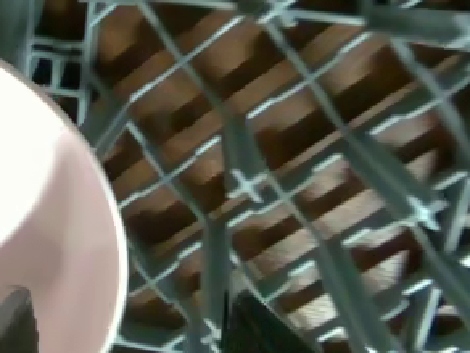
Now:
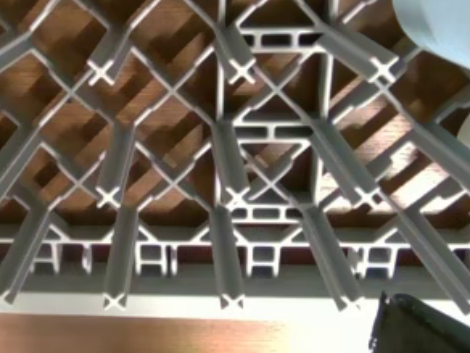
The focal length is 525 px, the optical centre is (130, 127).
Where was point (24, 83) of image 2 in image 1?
[213, 170]
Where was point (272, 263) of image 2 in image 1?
out of view
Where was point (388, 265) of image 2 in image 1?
out of view
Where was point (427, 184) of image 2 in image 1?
out of view
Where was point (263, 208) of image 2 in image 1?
out of view
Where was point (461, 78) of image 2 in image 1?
out of view
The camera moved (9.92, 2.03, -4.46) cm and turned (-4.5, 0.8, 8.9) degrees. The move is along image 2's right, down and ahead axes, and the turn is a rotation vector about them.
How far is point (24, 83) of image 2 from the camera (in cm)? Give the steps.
In image 1: (213, 170)
Lens distortion: small
Without the rotation = (213, 170) rotated by (4.5, -0.8, -8.9) degrees = (208, 116)
Disparity in x = 208 - 24 = 184 px
Pixels from centre = 208 - 130 = 78 px
Depth = (focal length * move right - pixels from centre * move ahead) / disparity = (525 * 9.92 - 78 * (-4.46)) / 184 = (5208 - (-347.88)) / 184 = 5555.88 / 184 = 30.2 cm
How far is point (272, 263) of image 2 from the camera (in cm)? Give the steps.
In image 1: out of view, so can't triangulate
Depth by eye: about 30.9 cm
